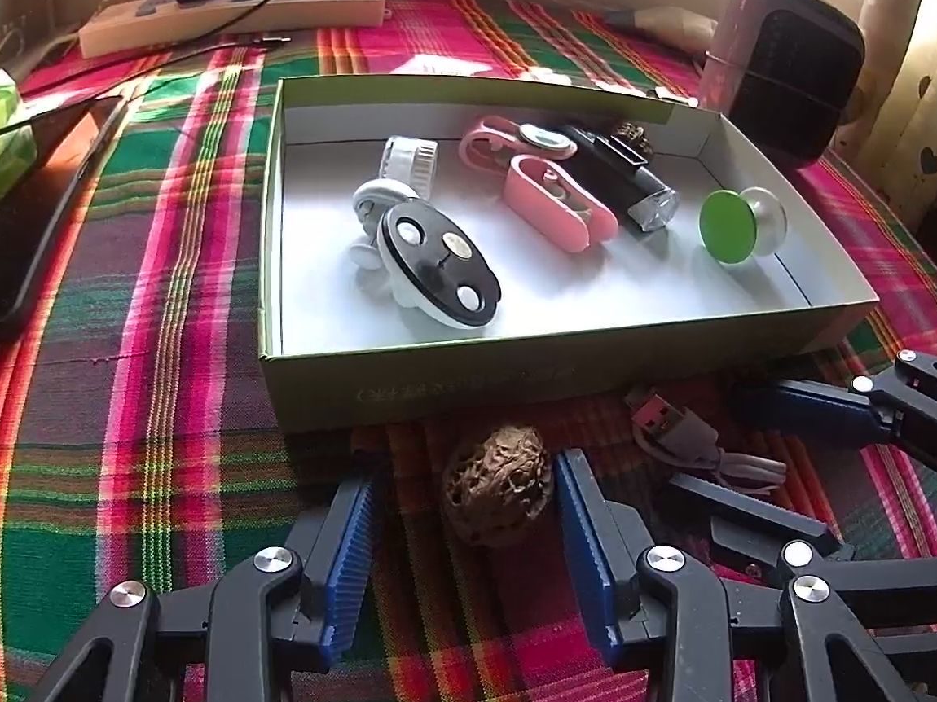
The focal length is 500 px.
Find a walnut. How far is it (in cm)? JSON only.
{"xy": [496, 489], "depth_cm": 11.0}
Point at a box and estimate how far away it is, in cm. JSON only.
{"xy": [369, 375], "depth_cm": 11.2}
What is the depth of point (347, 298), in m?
0.159
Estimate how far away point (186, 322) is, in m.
0.144
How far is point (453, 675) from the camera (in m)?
0.099
